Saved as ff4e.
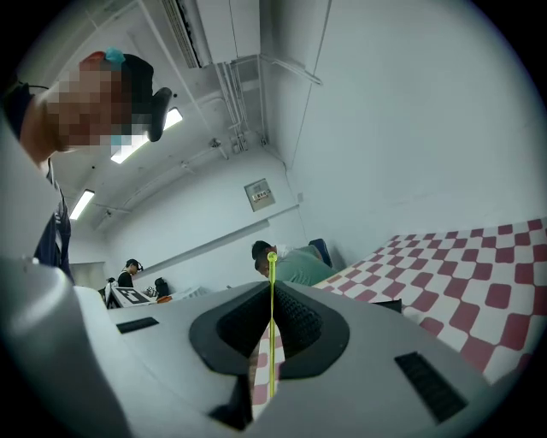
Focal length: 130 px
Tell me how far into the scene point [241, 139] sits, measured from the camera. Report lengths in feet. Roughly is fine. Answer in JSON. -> {"value_ft": 8}
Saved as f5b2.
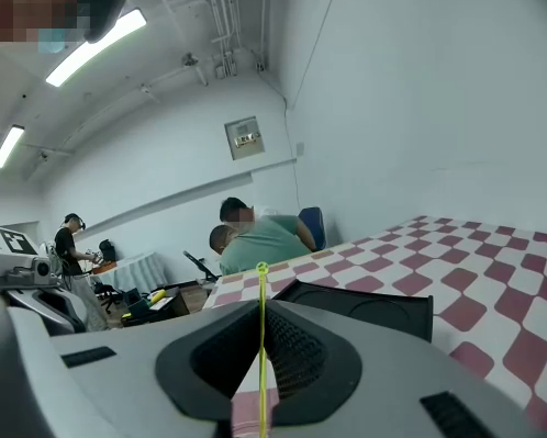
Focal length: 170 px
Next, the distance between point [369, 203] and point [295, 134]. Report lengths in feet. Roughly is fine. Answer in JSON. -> {"value_ft": 5}
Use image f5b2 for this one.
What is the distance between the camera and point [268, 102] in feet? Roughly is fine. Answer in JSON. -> {"value_ft": 7}
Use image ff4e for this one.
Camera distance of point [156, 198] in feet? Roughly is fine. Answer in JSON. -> {"value_ft": 8}
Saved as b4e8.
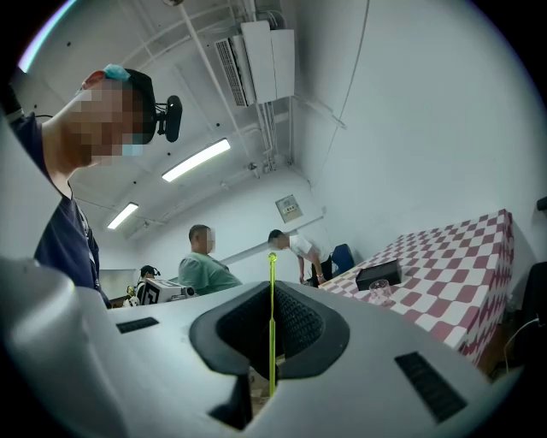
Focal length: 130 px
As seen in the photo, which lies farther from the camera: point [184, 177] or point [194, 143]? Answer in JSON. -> {"value": "point [184, 177]"}
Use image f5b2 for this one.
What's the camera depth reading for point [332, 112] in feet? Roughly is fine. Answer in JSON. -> {"value_ft": 4}
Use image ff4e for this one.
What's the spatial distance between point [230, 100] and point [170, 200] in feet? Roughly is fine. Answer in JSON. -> {"value_ft": 8}
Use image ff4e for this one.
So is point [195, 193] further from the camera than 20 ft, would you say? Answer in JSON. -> {"value": false}
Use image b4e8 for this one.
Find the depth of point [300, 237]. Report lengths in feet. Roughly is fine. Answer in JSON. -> {"value_ft": 6}
